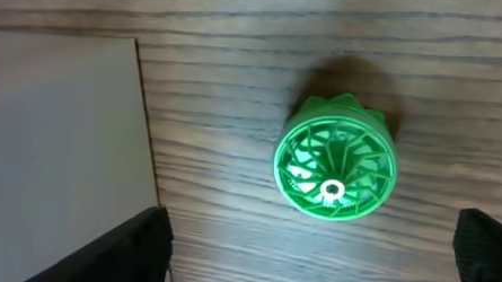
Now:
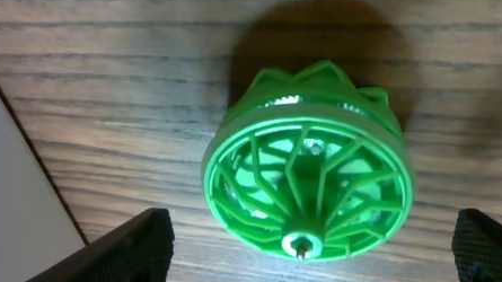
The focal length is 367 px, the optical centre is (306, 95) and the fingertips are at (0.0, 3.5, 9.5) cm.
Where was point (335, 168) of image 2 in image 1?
[352, 148]
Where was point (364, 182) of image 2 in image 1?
[368, 157]
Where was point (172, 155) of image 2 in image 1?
[242, 153]
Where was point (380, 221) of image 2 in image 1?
[377, 189]
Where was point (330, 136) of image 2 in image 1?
[350, 129]
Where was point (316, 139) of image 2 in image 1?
[342, 131]
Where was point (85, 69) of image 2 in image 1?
[200, 91]
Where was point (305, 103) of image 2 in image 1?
[337, 110]
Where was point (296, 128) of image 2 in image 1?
[333, 122]
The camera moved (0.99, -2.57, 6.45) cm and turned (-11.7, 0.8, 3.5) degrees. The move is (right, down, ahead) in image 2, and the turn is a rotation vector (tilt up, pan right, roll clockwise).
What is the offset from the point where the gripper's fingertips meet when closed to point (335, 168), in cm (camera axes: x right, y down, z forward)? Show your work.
In image 1: (352, 148)
Lens distortion: small
With the camera's turn undone = (352, 148) rotated by (11.7, -0.8, -3.5) degrees = (347, 70)
Disparity in y = 70 - 168 = -98 px
Pixels from centre = 70 - 95 = -25 px
Depth = (focal length * move down - pixels from centre * move ahead) / disparity = (367 * (-2.57) - (-25) * 6.45) / (-98) = (-943.19 - (-161.25)) / (-98) = -781.94 / (-98) = 8.0 cm
Right of the camera = (x - centre x) * depth / focal length = (335 - 306) * 8.0 / 367 = 0.6 cm
Down from the camera = (y - centre y) * depth / focal length = (168 - 95) * 8.0 / 367 = 1.6 cm
From the fingertips = (right, down, depth) - fingertips = (0.6, 1.6, 8.0) - (0.0, 3.5, 9.5) = (0.6, -1.9, -1.5) cm
Between the fingers? no
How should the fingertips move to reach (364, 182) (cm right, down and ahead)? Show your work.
In image 1: (368, 157)
Lens distortion: small
With the camera's turn undone = (368, 157) rotated by (11.7, -0.8, -3.5) degrees = (363, 78)
Disparity in y = 78 - 182 = -104 px
Pixels from centre = 78 - 95 = -17 px
Depth = (focal length * move down - pixels from centre * move ahead) / disparity = (367 * (-2.57) - (-17) * 6.45) / (-104) = (-943.19 - (-109.65)) / (-104) = -833.54 / (-104) = 8.0 cm
Right of the camera = (x - centre x) * depth / focal length = (364 - 306) * 8.0 / 367 = 1.3 cm
Down from the camera = (y - centre y) * depth / focal length = (182 - 95) * 8.0 / 367 = 1.9 cm
From the fingertips = (right, down, depth) - fingertips = (1.3, 1.9, 8.0) - (0.0, 3.5, 9.5) = (1.3, -1.6, -1.5) cm
Between the fingers? no
